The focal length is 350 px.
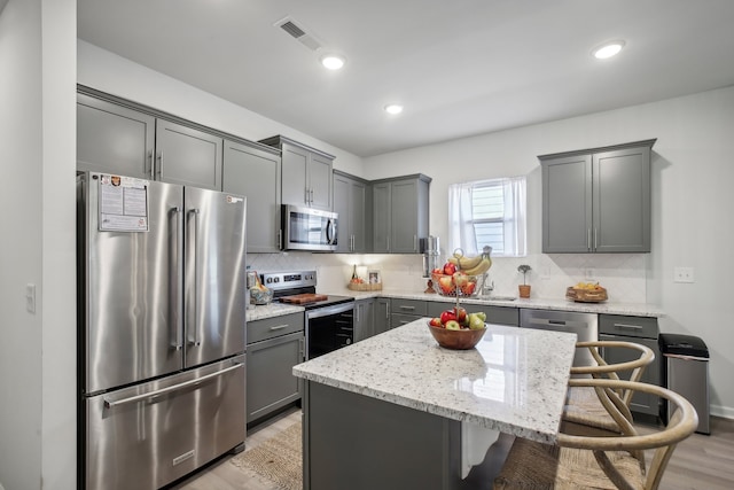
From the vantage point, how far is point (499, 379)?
1.28 m

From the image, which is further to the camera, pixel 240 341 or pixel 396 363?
pixel 240 341

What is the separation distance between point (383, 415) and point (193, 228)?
5.07 feet

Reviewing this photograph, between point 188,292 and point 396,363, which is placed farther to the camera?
point 188,292

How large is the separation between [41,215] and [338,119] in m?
2.64

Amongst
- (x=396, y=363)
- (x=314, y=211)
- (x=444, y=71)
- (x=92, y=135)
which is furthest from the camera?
(x=314, y=211)

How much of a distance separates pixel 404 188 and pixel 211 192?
2.60 meters

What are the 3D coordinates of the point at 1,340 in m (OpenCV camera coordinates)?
(-2.06, 0.54, 1.98)

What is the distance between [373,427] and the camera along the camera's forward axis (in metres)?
1.25

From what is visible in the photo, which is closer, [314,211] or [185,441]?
[185,441]

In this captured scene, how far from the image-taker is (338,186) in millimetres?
4121

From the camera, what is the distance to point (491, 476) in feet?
4.68

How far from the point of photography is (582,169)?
327cm

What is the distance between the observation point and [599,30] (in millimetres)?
2156

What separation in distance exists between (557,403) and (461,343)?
1.91ft

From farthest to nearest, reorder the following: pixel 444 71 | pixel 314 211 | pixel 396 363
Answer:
pixel 314 211 > pixel 444 71 > pixel 396 363

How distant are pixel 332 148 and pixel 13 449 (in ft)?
12.5

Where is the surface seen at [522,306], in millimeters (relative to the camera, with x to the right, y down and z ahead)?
(1415, 564, 3197)

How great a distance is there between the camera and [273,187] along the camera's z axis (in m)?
3.20

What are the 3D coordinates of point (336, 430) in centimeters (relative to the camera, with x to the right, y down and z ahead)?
(-12, 71, 133)

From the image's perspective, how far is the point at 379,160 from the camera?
495 cm

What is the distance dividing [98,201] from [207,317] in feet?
2.84

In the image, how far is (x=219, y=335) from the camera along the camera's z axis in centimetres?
224
